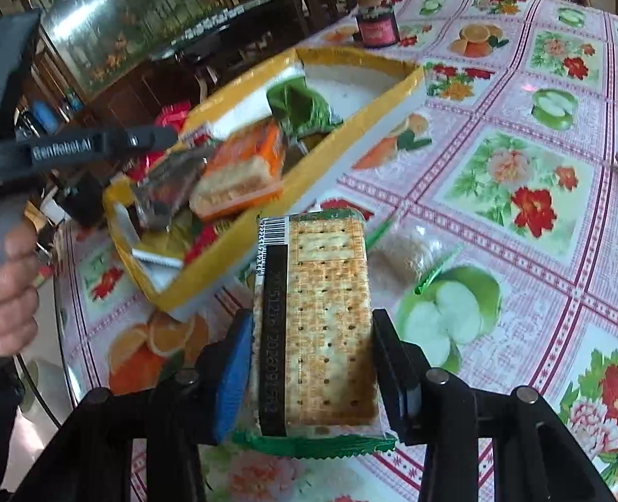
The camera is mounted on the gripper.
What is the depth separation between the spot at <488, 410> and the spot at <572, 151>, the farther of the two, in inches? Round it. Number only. 4
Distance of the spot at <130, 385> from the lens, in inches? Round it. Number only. 7
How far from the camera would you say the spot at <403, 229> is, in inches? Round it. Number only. 7
